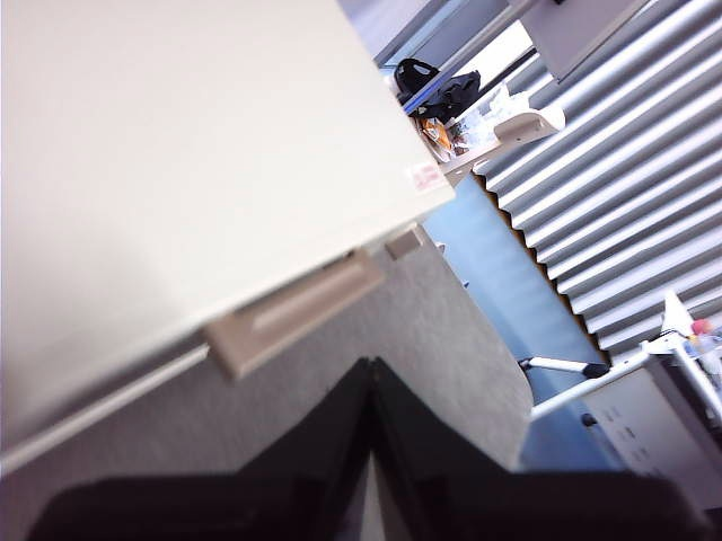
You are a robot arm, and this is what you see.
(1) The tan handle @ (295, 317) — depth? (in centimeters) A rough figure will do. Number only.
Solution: 26
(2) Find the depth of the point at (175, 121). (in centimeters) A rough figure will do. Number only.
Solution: 24
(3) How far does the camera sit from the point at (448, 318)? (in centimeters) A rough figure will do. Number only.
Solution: 72
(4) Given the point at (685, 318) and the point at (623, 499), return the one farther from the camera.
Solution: point at (685, 318)
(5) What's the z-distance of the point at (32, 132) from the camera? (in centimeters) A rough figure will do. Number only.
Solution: 19
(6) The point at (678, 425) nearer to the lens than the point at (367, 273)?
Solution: no
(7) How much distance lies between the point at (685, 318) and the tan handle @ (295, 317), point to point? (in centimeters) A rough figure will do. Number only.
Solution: 193
